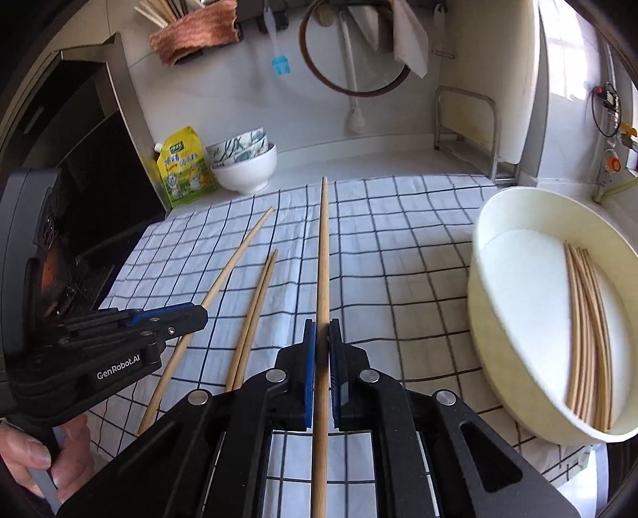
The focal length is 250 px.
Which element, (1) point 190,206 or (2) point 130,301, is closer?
(2) point 130,301

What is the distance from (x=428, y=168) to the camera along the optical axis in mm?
422

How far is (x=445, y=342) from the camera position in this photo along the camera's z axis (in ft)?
0.61

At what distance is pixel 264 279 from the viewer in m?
0.28

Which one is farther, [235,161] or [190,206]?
[190,206]

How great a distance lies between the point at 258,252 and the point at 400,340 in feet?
0.69

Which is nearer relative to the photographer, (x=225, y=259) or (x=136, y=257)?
(x=225, y=259)

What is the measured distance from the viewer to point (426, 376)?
0.17 meters

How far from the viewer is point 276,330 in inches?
8.86

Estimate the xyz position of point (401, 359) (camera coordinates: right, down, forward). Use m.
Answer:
(0.067, 0.072, 0.186)

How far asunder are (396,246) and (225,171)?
319mm

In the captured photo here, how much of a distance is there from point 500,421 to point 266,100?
0.61 metres

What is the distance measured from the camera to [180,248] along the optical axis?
36.5 centimetres

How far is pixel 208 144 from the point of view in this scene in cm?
46.0

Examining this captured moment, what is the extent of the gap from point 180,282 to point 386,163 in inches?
17.23

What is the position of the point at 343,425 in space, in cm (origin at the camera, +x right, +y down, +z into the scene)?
(0.7, 4.8, 6.5)

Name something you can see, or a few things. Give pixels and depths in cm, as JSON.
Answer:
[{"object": "round cream tub", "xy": [499, 223], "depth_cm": 22.1}]

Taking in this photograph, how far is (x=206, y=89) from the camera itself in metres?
0.37
